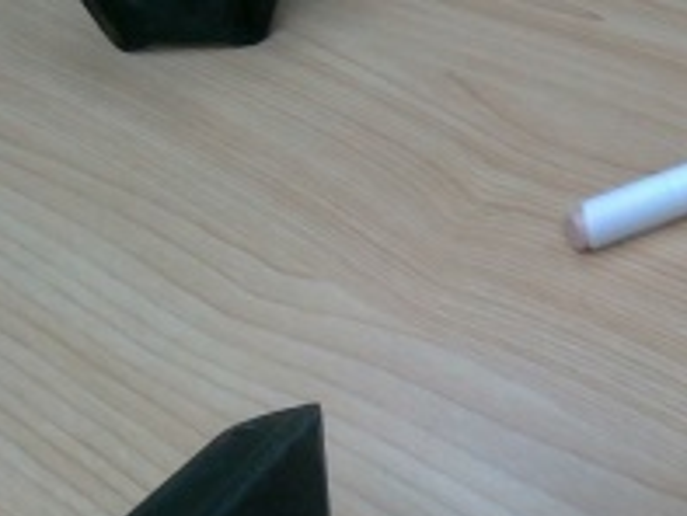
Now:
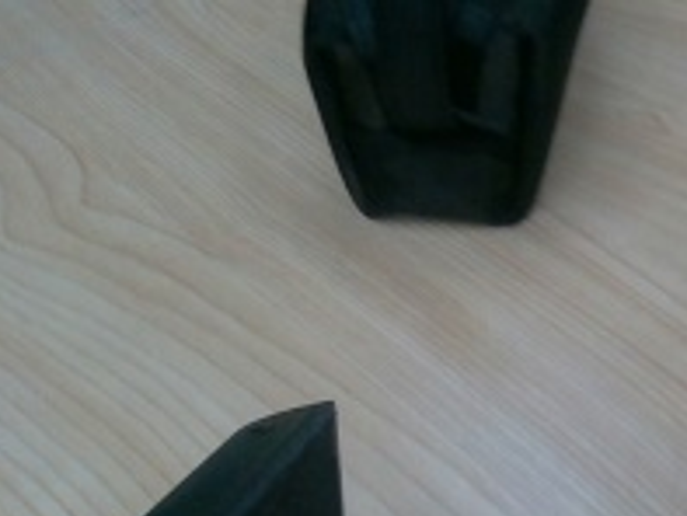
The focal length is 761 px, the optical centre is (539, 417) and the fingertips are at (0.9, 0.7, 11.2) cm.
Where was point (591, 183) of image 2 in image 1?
[323, 6]
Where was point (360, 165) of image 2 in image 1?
[109, 7]
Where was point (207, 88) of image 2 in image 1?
out of view
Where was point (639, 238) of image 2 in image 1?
[366, 42]
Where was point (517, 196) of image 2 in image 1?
[249, 12]
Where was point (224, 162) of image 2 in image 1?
out of view
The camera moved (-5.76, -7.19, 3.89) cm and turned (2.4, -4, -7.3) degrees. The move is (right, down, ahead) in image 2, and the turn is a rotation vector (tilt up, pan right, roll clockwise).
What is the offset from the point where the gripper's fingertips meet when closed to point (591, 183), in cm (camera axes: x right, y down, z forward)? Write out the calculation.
Match in image 1: (323, 6)
Lens distortion: small
With the camera's turn undone = (323, 6) rotated by (-2.4, 4, 7.3) degrees = (433, 32)
Parallax in x = 433 - 591 = -158 px
Pixels from centre = 433 - 539 = -106 px
Depth = (focal length * move right - pixels from centre * move ahead) / parallax = (761 * (-5.76) - (-106) * 3.89) / (-158) = (-4383.36 - (-412.34)) / (-158) = -3971.02 / (-158) = 25.1 cm
Right of the camera = (x - centre x) * depth / focal length = (591 - 539) * 25.1 / 761 = 1.7 cm
Down from the camera = (y - centre y) * depth / focal length = (183 - 417) * 25.1 / 761 = -7.7 cm
Offset = (right, down, depth) - fingertips = (1.7, -7.7, 25.1) - (0.9, 0.7, 11.2) = (0.8, -8.4, 13.9) cm
Between the fingers? no
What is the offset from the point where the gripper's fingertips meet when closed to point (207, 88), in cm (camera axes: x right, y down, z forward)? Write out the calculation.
Match in image 1: out of view, so can't triangulate
Estimated depth: about 29.8 cm
Right of the camera: about -13.1 cm
Down from the camera: about -13.0 cm
Offset = (right, down, depth) - fingertips = (-13.1, -13.0, 29.8) - (0.9, 0.7, 11.2) = (-14.0, -13.7, 18.6) cm
Between the fingers? no
